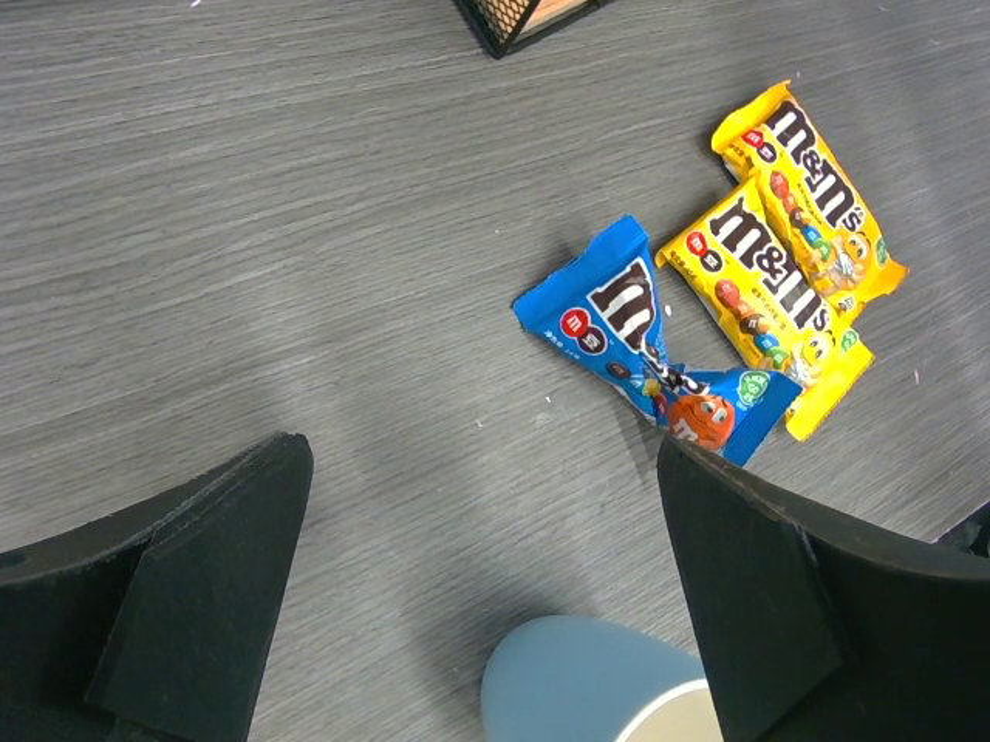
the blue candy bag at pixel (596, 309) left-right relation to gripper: right
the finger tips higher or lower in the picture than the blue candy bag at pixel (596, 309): lower
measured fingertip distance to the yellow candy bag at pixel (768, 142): 0.254 meters
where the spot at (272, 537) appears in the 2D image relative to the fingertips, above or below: below
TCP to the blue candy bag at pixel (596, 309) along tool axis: 0.100 meters
